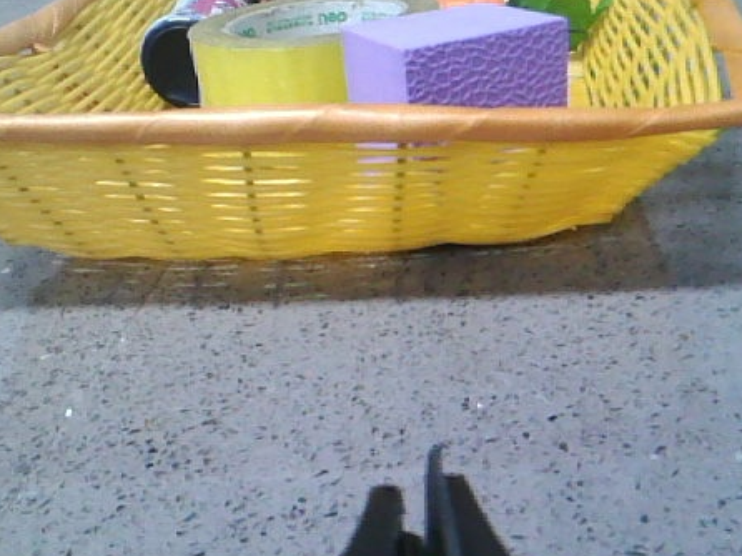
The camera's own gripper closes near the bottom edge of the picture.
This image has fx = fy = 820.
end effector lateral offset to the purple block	Right: 1.3 cm.
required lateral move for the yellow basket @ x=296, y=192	Left.
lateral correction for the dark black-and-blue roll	Left.
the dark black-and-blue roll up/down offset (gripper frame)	Up: 4.7 cm.
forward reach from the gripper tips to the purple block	17.5 cm.
